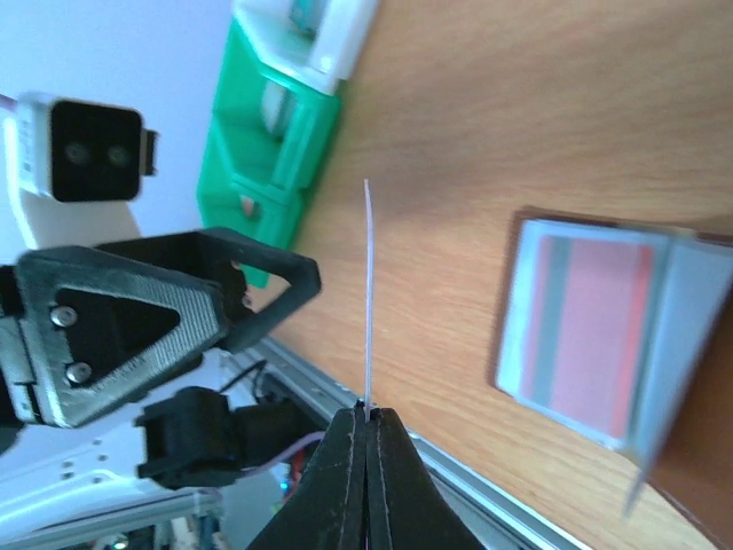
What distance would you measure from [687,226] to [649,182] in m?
0.03

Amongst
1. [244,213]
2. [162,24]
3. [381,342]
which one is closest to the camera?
[381,342]

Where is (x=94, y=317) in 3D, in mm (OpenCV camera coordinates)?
(-100, 17, 166)

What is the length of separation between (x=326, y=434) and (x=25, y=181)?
0.18 meters

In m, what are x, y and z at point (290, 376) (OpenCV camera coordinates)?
(-0.083, 0.119, 0.512)

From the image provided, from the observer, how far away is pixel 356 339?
40.2cm

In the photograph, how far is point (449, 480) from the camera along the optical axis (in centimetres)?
30.4

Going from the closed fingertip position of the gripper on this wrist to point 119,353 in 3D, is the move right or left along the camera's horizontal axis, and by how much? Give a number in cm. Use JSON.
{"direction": "left", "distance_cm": 9.6}

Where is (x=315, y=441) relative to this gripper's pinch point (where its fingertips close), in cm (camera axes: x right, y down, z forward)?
(-4.9, 13.9, 36.2)

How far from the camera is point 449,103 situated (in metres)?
0.30

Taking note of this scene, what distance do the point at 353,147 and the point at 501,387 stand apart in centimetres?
25.6

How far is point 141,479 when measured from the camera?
1.283 feet

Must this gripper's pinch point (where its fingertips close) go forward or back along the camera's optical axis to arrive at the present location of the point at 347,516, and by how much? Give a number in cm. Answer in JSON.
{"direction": "back", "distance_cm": 4.0}

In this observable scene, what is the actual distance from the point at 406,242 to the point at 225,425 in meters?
0.26

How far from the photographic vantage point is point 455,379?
0.30 m

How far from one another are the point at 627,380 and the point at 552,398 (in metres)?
0.04

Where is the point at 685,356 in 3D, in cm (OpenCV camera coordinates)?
(12.5, 3.3, 17.3)

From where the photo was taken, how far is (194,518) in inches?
34.80

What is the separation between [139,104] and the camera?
0.65 meters

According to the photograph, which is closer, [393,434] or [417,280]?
[393,434]

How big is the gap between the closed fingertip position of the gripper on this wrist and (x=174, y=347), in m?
0.08

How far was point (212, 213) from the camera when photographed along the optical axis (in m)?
0.59

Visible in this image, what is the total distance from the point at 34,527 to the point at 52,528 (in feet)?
1.14

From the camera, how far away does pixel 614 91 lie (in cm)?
20.8

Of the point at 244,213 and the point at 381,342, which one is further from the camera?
the point at 244,213

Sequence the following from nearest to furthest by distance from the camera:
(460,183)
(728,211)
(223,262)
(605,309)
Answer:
(728,211) < (605,309) < (223,262) < (460,183)

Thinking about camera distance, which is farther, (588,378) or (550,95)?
(550,95)
